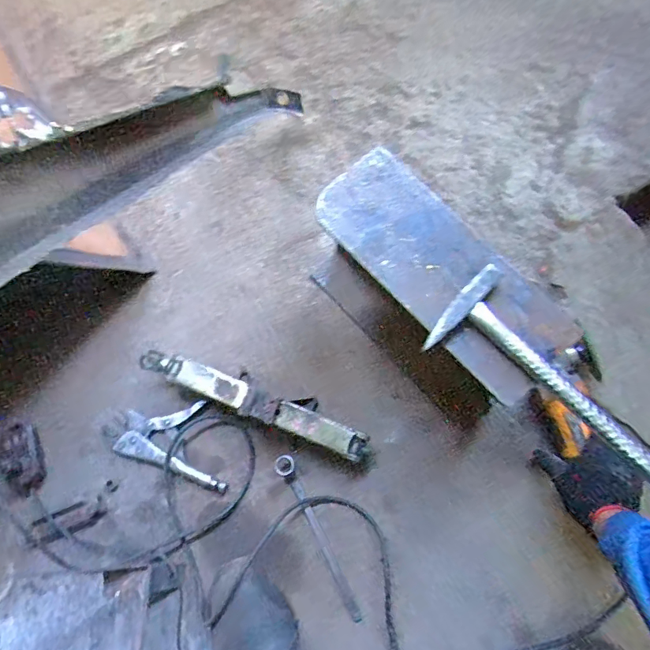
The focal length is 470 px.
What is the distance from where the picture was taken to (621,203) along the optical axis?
81.5 centimetres

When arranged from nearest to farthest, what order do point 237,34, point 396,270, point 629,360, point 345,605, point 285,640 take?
point 396,270 < point 285,640 < point 345,605 < point 629,360 < point 237,34

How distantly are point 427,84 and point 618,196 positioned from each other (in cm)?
39.1

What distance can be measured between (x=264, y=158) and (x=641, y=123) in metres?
0.647

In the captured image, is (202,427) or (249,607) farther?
(202,427)

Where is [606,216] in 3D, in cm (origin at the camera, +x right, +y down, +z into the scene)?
(47.3, -18.3, 78.9)

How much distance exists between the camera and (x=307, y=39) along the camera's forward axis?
90.4 cm

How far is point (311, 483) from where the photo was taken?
702mm

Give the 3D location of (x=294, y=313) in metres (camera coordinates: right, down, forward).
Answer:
(-0.051, -0.019, 0.784)

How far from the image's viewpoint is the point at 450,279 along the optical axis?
52.6 centimetres

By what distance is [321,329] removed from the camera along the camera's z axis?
0.778 meters

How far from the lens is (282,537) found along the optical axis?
2.293 feet

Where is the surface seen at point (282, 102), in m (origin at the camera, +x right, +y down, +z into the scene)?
(-0.074, -0.385, 0.812)

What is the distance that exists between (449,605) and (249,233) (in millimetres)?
656

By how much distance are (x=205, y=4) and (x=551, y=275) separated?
836 millimetres

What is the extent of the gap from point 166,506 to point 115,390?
199 millimetres

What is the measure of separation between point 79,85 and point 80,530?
78.8 centimetres

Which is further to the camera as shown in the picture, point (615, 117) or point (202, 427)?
point (615, 117)

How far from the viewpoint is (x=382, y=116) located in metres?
0.860

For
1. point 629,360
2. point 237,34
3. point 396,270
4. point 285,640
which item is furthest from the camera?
point 237,34

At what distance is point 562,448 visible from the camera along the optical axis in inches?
26.48

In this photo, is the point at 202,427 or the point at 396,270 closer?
the point at 396,270

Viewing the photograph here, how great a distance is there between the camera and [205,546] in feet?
2.270
